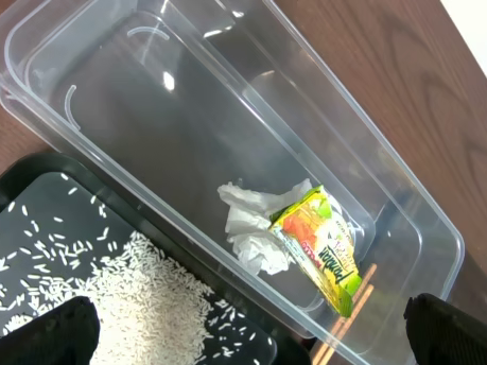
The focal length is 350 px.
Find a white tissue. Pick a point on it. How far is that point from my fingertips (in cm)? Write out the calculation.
Where the fingertips would meet: at (246, 313), depth ≈ 9.5 cm
White tissue: at (262, 256), depth ≈ 26.5 cm
Ahead = object depth - fingertip depth = 26.5 - 9.5 = 17.0 cm
Right of the fingertips ≈ 1.1 cm
Down from the fingertips ≈ 1.6 cm
Total distance = √(ahead² + right² + down²) = √(17.0² + 1.1² + 1.6²) = 17.1 cm
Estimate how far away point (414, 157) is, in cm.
40.6
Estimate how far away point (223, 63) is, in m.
0.287
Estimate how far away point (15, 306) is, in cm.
22.5
